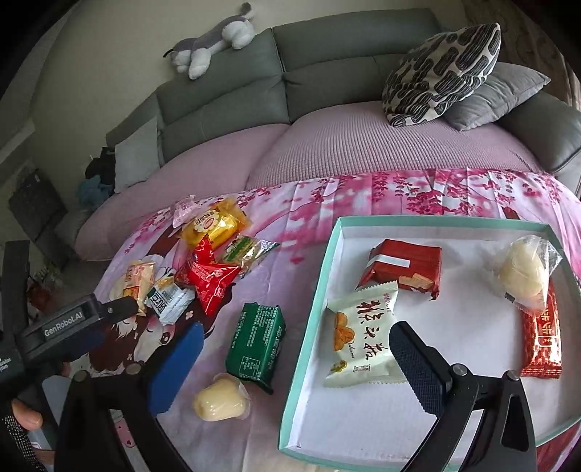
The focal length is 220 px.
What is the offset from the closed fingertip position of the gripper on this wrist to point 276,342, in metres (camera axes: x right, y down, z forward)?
(-0.017, 0.039, 0.055)

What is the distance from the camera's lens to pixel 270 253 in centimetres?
28.2

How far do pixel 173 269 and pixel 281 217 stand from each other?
0.181 metres

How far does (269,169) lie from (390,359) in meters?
0.457

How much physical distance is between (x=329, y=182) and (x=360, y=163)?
0.272 ft

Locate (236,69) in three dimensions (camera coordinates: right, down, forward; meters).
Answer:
(-0.270, -0.866, 0.743)

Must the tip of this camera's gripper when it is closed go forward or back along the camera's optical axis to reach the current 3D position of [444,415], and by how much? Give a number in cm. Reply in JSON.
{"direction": "back", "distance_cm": 8.4}

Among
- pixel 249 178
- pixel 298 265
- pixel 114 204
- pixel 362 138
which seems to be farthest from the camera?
pixel 114 204

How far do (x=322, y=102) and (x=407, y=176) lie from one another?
650 mm

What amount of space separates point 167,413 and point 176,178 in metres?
0.748

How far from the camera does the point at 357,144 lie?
16.10 inches

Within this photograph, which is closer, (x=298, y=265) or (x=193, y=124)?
(x=298, y=265)

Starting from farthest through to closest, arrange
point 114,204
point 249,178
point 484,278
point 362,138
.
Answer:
point 114,204
point 249,178
point 362,138
point 484,278

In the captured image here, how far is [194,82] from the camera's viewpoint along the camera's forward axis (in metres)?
0.802

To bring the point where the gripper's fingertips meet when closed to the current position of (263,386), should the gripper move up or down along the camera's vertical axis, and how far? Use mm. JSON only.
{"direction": "down", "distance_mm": 71}

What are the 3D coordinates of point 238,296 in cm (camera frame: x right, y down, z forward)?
(-6.5, 4.7, 25.1)

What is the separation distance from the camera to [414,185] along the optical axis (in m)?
0.289

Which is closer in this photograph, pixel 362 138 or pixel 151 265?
pixel 151 265

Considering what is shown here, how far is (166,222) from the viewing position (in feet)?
1.440

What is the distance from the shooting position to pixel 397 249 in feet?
0.636

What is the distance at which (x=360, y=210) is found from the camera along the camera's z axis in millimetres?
284

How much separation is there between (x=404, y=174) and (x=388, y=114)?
0.246 m

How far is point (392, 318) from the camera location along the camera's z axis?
160 millimetres

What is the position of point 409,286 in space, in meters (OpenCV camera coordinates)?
(0.104, 0.027, 0.182)

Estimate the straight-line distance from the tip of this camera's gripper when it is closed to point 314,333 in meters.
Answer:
0.056

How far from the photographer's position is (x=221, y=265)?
0.805ft
